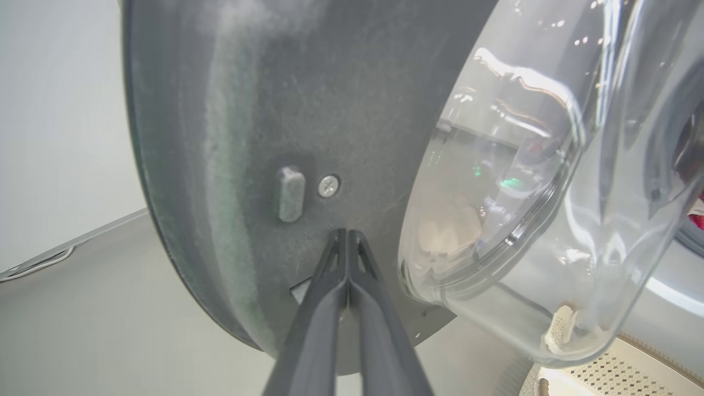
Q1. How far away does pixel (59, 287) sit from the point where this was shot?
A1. 537 mm

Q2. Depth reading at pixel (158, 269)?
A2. 590 mm

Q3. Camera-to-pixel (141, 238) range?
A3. 640 mm

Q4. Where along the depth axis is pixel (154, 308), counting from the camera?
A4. 528 mm

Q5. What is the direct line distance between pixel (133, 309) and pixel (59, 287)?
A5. 189 mm

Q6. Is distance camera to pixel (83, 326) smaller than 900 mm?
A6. Yes

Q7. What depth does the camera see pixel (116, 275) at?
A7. 566 mm

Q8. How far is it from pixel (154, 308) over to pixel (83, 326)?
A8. 124 mm

